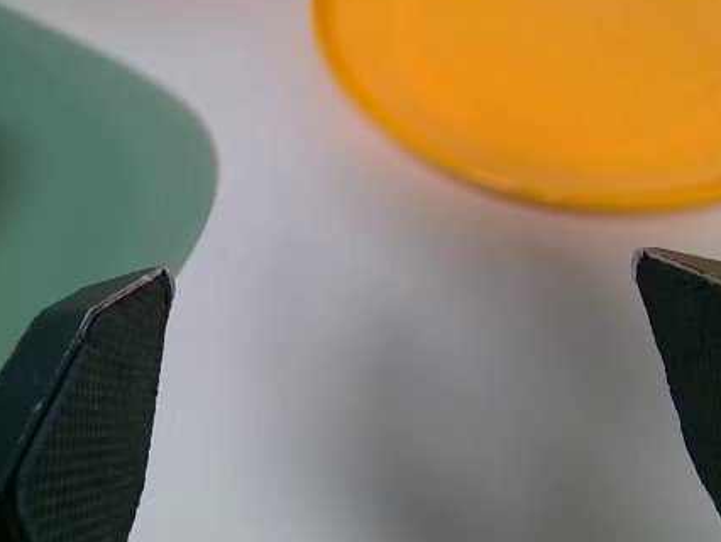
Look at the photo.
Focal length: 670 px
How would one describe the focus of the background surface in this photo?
Soft and blurry
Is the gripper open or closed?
The gripper is open.
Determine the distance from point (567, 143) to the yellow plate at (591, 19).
roughly 2.8 inches
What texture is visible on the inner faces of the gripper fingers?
A fine, grid-like ridged texture
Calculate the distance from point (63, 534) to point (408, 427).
roughly 4.9 inches
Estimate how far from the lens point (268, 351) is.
roughly 7.6 inches
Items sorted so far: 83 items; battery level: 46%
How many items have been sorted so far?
So far, 83 items have been sorted.
